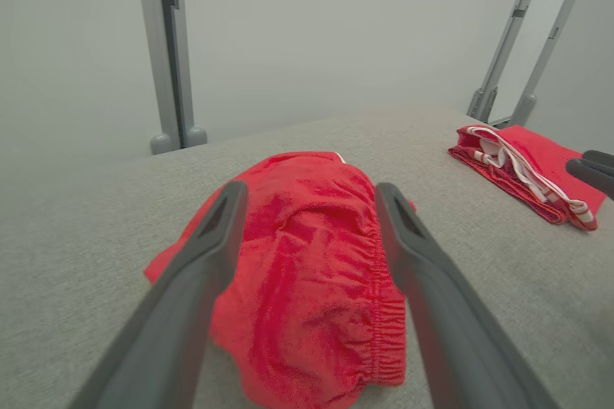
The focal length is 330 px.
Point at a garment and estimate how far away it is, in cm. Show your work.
Pixel: (514, 156)
Edges: (473, 125), (597, 210)
Span in the image = √((597 − 473)² + (210 − 125)²) = 150 px
Real span ≈ 16.3 cm
Depth = focal length × real span ÷ span in the image = 330 × 16.3 ÷ 150 = 35.9 cm
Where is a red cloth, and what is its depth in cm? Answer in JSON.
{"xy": [308, 326], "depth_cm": 15.3}
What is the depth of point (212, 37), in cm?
60.8
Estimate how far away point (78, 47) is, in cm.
49.9
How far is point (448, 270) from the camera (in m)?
0.073
